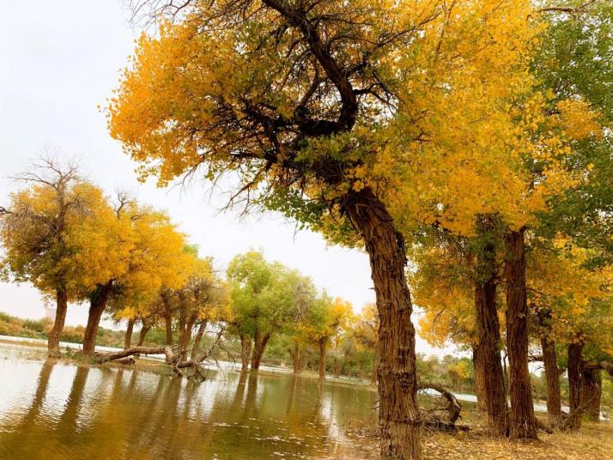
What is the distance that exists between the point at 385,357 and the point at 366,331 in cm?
3198

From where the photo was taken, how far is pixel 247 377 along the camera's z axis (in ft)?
81.7

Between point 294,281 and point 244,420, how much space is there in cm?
2586

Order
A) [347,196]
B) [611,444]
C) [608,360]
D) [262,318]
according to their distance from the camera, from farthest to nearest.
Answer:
[262,318] > [608,360] > [611,444] > [347,196]

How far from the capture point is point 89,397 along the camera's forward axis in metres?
8.59

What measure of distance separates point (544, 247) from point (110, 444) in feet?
35.4

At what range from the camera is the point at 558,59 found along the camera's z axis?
973 centimetres

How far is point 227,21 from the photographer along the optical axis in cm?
598

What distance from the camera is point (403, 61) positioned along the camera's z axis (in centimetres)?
552

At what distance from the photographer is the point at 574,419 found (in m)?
15.1

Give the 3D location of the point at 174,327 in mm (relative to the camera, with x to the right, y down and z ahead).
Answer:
(-11134, 8233, 34531)

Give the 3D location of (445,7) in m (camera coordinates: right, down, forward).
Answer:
(1.91, -3.07, 5.64)

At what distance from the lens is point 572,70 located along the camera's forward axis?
31.1 ft

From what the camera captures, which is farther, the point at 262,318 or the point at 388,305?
the point at 262,318

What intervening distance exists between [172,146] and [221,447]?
4762mm

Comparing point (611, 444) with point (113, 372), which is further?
point (113, 372)

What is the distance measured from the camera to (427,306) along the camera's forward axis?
14.7 metres

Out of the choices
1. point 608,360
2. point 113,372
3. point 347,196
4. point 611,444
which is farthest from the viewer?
point 608,360

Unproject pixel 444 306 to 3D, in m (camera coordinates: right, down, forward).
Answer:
(4.76, 2.65, 14.12)

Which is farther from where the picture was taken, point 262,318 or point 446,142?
point 262,318

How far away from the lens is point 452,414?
1025cm

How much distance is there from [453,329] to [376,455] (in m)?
16.4

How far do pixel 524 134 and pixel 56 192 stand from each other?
18.1m
